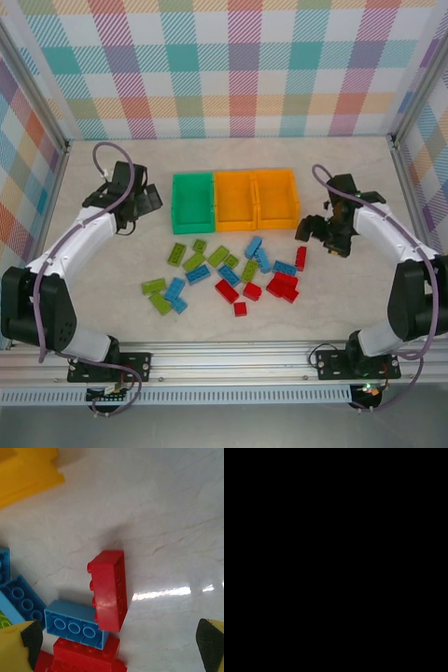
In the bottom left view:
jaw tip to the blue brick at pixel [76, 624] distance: 10 centimeters
